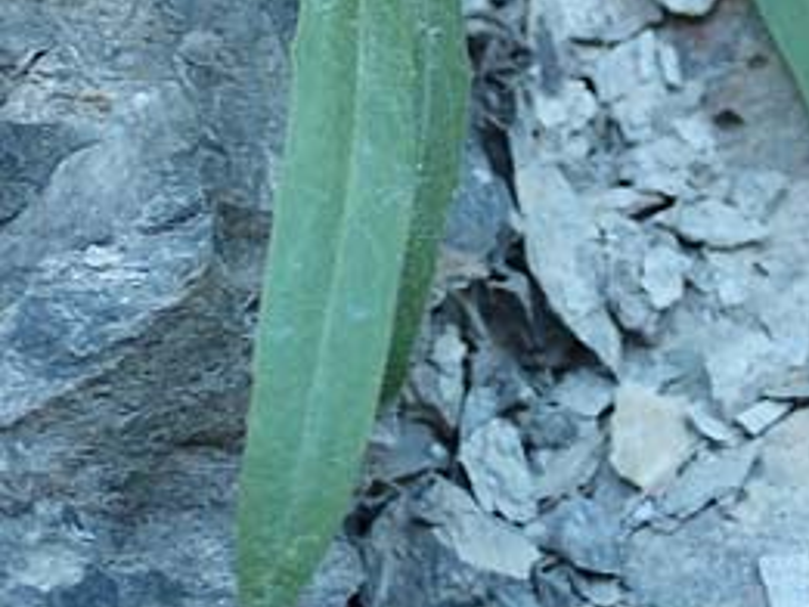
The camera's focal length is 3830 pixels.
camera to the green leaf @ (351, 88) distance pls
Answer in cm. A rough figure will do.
approx. 32 cm
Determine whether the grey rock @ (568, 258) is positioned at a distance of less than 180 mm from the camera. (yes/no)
no
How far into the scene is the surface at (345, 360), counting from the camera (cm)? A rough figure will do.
approx. 30 cm
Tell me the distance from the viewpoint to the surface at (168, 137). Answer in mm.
approx. 324 mm
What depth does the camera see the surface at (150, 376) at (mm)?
approx. 317 mm
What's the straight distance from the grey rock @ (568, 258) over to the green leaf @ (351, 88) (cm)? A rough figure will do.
approx. 4 cm
